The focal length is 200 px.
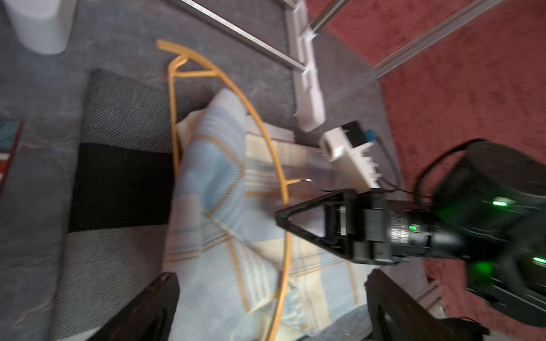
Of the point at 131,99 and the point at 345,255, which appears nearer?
the point at 345,255

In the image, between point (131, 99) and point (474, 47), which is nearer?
point (131, 99)

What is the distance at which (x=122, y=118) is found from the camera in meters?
0.21

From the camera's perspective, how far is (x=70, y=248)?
171mm

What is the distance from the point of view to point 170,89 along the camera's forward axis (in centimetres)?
25.6

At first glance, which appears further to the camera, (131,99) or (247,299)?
(131,99)

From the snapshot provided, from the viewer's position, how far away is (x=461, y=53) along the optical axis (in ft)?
2.08

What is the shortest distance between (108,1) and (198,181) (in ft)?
0.78

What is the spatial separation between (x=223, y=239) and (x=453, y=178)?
0.22 m

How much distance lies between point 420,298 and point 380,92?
2.023ft

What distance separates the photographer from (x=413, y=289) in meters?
0.53

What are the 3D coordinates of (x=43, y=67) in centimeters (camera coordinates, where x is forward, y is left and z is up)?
(18.7, 21.6, 9.1)

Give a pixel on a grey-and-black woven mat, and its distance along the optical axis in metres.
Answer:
(118, 111), 0.214 metres

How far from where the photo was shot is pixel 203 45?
12.09 inches

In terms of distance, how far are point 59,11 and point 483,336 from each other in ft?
2.23

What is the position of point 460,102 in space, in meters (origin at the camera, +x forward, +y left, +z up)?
(0.629, -0.579, 0.199)

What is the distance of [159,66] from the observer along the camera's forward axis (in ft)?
0.84

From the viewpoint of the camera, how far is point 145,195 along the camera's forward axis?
21.0cm
